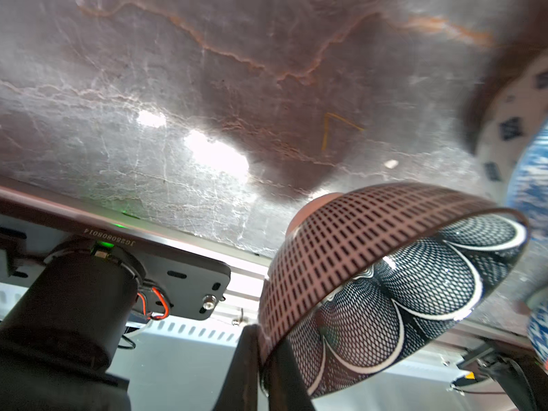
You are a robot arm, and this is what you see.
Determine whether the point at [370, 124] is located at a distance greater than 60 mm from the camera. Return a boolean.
True

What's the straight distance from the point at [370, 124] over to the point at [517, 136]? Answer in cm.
6.7 cm.

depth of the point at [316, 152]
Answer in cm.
15.6 cm.

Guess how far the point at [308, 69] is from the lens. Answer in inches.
5.1 in.

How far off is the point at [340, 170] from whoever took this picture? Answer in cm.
16.6 cm.

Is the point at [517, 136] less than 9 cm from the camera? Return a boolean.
False

